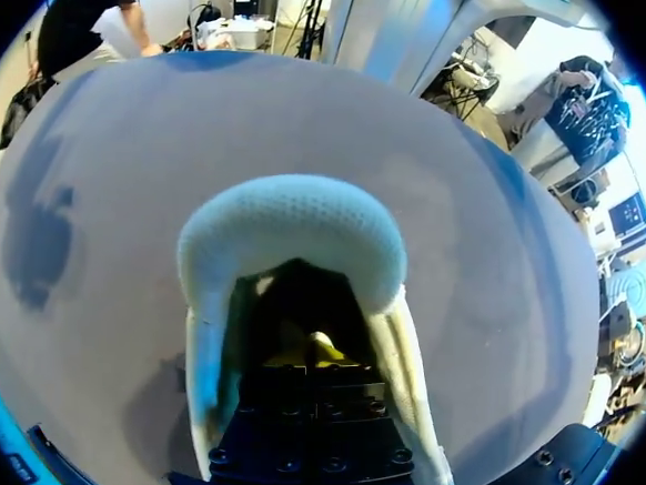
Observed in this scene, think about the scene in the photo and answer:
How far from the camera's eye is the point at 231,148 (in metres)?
0.174

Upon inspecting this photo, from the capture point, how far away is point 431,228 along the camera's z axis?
7.31 inches

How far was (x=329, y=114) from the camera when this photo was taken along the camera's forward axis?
20.8cm

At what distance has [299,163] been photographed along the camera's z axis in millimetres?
180

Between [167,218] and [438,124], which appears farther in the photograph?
[438,124]

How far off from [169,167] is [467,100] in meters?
2.395

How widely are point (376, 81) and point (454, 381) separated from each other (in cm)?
34.5

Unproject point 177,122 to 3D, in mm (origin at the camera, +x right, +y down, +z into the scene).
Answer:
(-140, -119, 174)

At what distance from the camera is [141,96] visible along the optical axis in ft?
0.591

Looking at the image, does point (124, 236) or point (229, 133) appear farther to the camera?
point (229, 133)

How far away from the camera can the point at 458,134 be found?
0.822ft

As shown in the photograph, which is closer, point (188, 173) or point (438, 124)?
point (188, 173)

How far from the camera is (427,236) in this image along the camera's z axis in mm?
182

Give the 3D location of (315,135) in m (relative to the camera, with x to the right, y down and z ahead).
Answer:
(-0.006, -0.095, 0.194)

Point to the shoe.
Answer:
[291,231]

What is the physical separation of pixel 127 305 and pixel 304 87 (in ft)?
0.874

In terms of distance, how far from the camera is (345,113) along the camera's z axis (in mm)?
213

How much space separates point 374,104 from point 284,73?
4.40 inches
